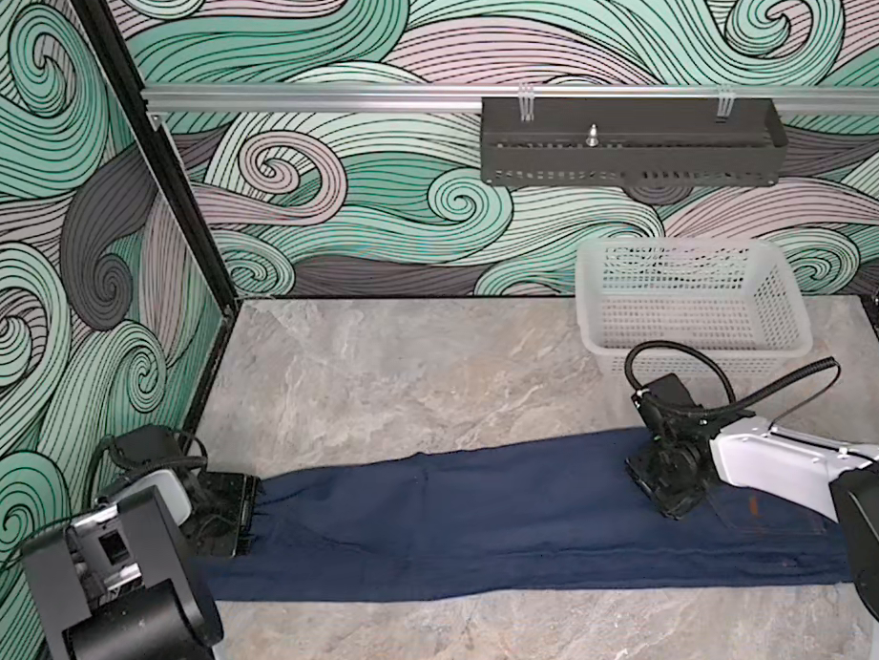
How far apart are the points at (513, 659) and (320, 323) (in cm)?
66.4
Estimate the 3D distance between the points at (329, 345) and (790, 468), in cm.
81.8
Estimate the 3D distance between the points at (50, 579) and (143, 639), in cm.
7.7
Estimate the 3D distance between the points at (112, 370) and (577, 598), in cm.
70.1
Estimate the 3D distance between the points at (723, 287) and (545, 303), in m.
0.322
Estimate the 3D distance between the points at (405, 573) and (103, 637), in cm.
47.0
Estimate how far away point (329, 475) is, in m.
0.984
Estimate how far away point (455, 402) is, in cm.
110.8
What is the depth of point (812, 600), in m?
0.895
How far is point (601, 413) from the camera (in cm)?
109.0
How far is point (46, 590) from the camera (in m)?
0.469
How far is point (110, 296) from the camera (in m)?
0.944
